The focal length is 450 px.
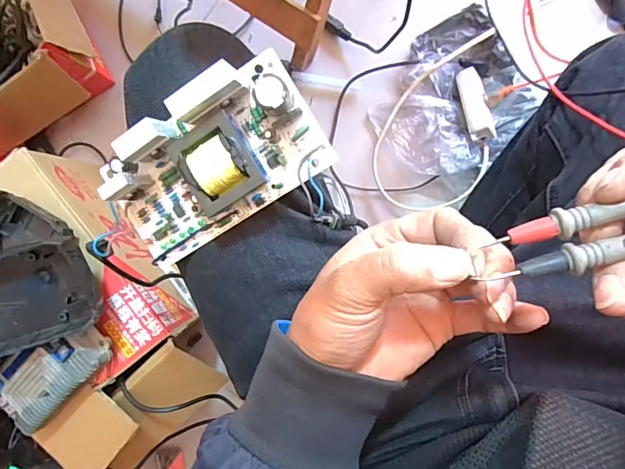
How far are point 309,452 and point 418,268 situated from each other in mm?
129

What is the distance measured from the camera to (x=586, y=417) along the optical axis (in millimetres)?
305

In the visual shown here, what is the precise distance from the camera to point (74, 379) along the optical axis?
19.39 inches

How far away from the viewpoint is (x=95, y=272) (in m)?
0.54

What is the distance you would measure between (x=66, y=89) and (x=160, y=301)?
391mm

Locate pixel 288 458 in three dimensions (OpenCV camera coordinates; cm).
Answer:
(-1.4, 12.8, 25.1)

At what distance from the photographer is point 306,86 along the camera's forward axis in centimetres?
78.8

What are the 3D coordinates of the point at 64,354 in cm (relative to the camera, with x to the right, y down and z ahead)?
(-28.9, 13.9, 49.5)

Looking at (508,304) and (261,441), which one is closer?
(508,304)

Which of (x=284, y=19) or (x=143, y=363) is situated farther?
(x=284, y=19)

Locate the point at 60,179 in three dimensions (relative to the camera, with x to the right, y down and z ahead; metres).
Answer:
(-0.340, -0.074, 0.577)

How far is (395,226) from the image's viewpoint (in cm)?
25.9

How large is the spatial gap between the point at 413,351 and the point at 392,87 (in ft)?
1.92

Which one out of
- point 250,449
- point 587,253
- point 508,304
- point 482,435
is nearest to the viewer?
point 587,253

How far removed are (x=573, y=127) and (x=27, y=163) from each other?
60.9 centimetres

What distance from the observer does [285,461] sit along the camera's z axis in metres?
0.25

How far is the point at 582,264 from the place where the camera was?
19.9 centimetres

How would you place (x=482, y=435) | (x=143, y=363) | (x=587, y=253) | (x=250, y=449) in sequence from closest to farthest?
(x=587, y=253)
(x=250, y=449)
(x=482, y=435)
(x=143, y=363)

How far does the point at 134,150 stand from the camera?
287 mm

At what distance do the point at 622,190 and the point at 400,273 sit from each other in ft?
0.31

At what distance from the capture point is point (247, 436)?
26.1 cm

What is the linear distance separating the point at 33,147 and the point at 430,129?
71.9cm

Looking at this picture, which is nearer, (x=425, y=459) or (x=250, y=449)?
(x=250, y=449)
